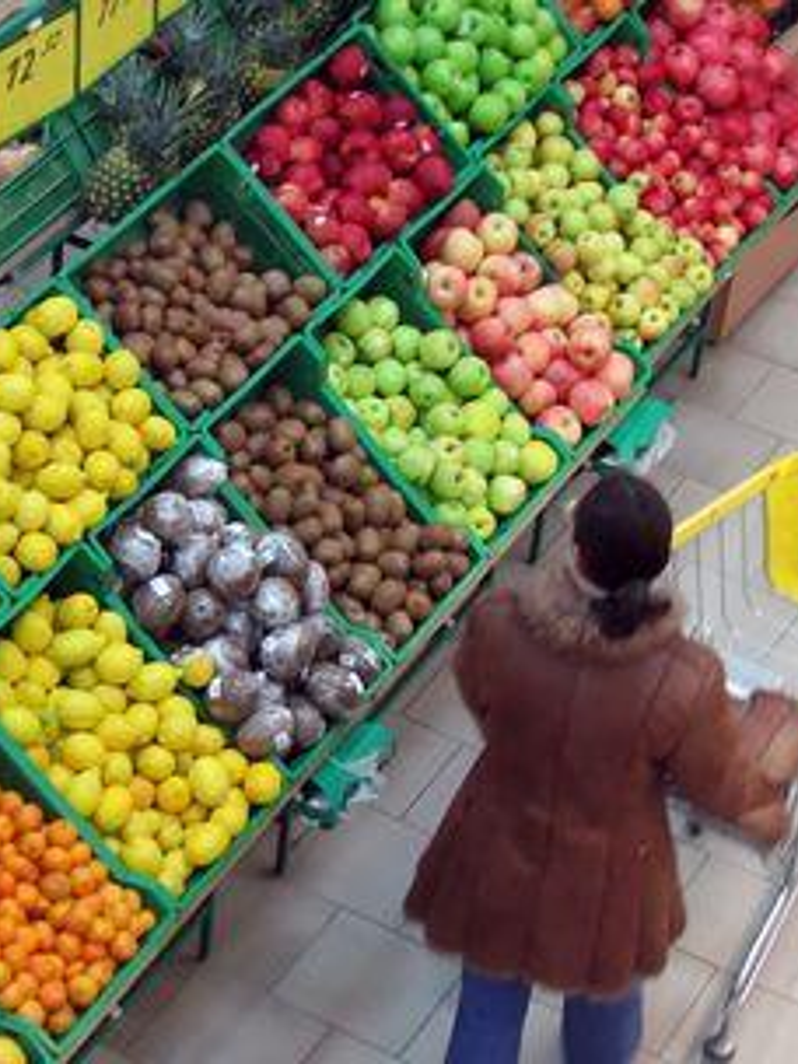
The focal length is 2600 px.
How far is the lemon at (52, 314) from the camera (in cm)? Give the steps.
Endpoints: (69, 297), (42, 334)
Real size ~ 9.7 cm
Apparent size = sqrt((69 - 42)**2 + (334 - 297)**2) = 46 px
Distance = focal length * real size / apparent size = 2600 * 9.7 / 46 = 548.3 cm
